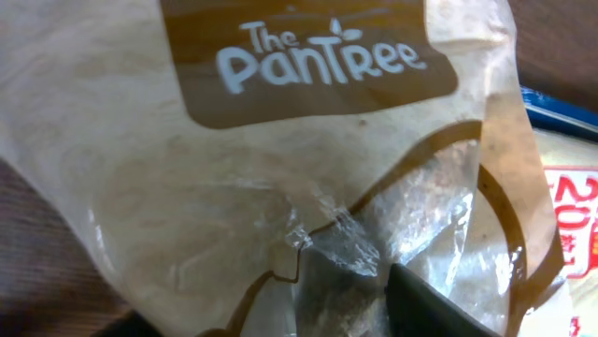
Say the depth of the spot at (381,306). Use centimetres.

8.8 cm

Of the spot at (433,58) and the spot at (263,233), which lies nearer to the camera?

The spot at (263,233)

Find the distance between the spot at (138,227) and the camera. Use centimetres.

8.6 cm

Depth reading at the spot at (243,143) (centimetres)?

8.9 cm

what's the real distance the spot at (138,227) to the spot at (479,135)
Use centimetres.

11.0 cm

